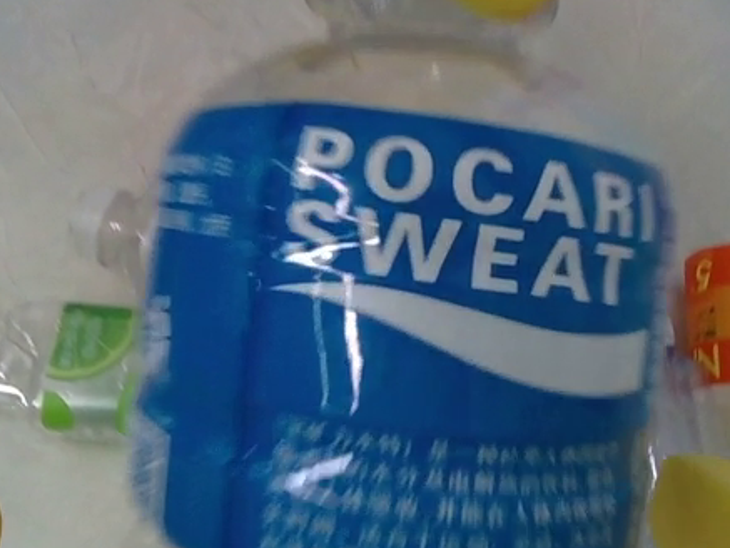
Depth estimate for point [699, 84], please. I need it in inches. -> 18.9 in
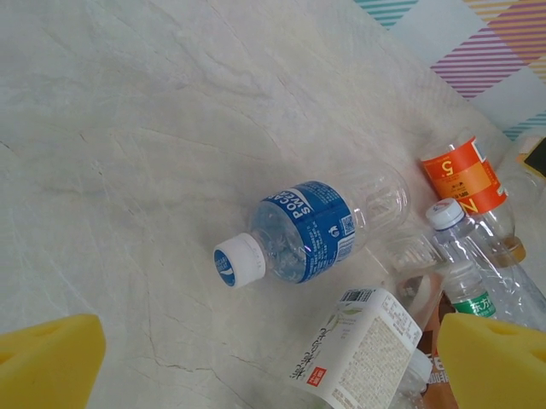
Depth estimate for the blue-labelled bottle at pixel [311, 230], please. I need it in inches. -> 8.2 in
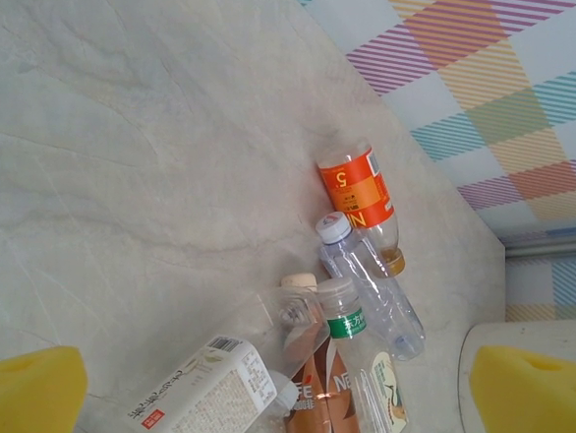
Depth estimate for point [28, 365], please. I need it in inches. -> 3.0 in
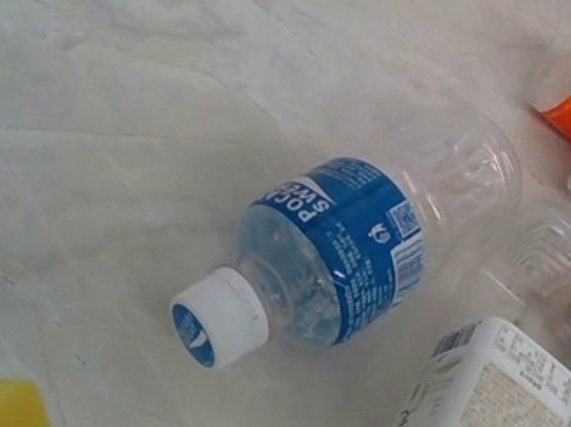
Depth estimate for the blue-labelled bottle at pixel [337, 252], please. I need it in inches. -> 9.5 in
